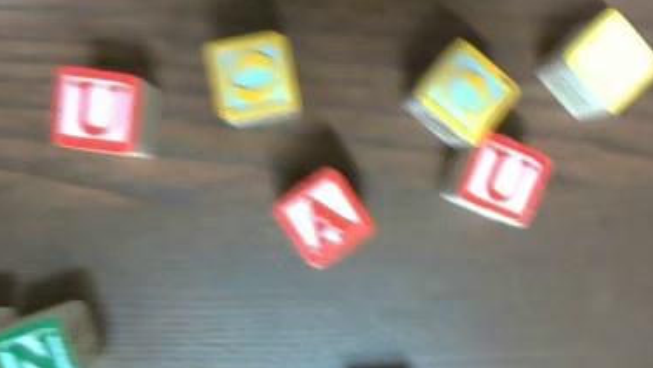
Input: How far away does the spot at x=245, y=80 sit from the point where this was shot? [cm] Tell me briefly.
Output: Depth: 21.9 cm.
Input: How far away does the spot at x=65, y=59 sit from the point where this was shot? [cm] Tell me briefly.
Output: Depth: 24.6 cm.
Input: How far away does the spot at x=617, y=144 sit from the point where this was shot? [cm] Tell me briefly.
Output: Depth: 25.9 cm.
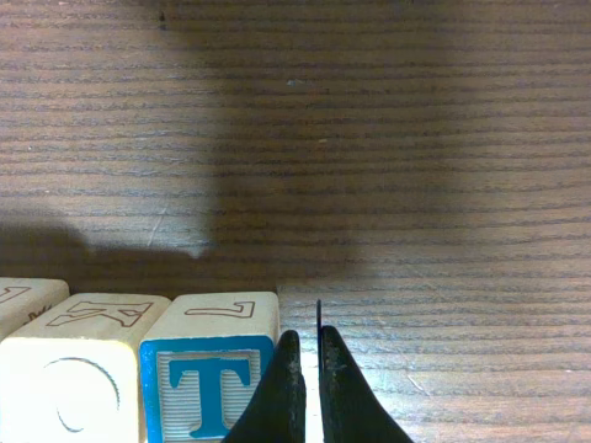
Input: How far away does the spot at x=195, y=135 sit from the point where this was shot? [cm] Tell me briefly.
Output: Depth: 10.8 cm.
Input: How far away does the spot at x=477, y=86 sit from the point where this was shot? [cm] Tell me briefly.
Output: Depth: 10.7 cm.
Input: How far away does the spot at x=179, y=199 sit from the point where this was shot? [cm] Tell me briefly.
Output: Depth: 11.1 cm.
